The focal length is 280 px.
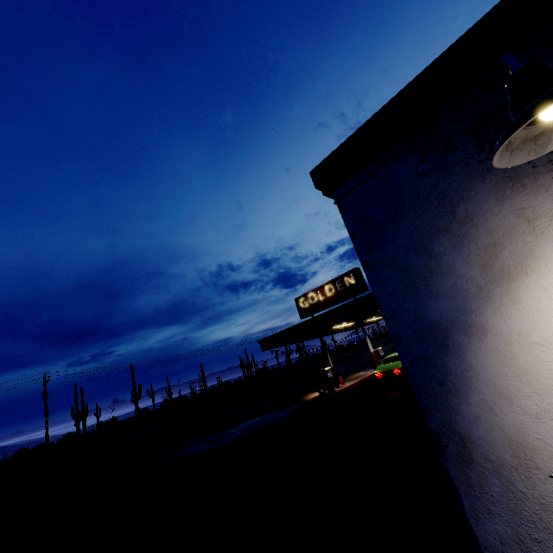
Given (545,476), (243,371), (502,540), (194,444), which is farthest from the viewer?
(243,371)

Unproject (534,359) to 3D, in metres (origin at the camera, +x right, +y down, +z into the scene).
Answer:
(1.37, 0.44, 1.47)

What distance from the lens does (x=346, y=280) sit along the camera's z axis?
17000 millimetres

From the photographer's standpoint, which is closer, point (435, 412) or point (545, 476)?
point (545, 476)

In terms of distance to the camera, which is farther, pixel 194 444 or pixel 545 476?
pixel 194 444

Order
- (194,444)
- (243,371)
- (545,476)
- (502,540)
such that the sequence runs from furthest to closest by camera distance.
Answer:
(243,371) → (194,444) → (502,540) → (545,476)

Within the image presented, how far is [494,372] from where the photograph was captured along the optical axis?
159 centimetres

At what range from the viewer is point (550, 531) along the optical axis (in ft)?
4.66

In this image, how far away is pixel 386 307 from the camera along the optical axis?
6.68ft

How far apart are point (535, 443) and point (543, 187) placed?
1.35m

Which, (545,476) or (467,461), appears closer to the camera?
(545,476)

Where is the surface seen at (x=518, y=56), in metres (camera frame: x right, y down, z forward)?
(1.34, -1.22, 1.53)

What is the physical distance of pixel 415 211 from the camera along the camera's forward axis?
1.91m

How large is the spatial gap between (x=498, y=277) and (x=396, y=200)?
0.81m

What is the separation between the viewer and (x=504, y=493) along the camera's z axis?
1552mm

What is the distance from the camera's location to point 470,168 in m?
1.68

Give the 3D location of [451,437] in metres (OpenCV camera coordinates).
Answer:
(1.10, 1.01, 1.74)

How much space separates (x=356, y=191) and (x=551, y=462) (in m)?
1.98

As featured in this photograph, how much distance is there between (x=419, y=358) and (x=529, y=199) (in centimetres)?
112

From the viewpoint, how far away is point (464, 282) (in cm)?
170

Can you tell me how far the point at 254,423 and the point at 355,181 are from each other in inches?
678

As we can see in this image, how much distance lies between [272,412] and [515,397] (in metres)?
18.9

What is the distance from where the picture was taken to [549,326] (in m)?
1.43
